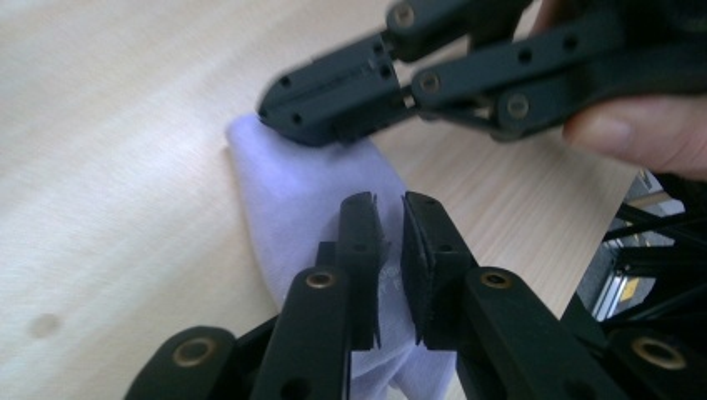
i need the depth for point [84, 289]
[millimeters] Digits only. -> 103
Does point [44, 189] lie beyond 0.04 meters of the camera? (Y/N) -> Y.
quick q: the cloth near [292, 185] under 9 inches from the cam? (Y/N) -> Y.
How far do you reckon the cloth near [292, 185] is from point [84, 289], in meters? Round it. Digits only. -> 0.07
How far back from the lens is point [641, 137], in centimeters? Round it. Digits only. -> 9
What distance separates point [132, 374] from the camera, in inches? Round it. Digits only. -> 4
